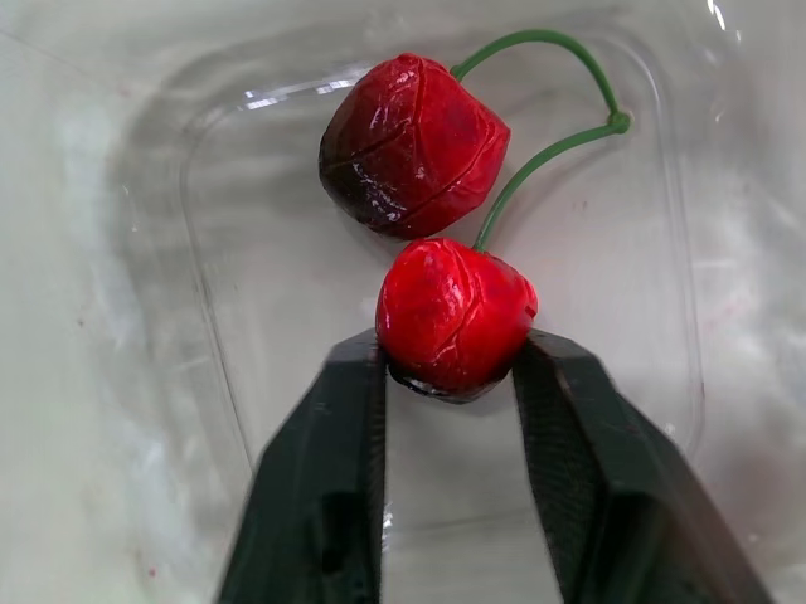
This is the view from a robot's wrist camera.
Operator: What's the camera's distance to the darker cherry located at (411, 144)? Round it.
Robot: roughly 8 centimeters
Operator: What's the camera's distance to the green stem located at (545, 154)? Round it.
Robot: roughly 10 centimeters
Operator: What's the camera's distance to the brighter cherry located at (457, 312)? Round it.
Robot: roughly 8 centimeters
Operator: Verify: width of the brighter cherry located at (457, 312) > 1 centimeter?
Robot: yes
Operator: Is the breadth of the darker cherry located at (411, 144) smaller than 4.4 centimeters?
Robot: yes
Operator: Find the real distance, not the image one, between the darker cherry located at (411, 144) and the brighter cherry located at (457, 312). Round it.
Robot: roughly 3 centimeters
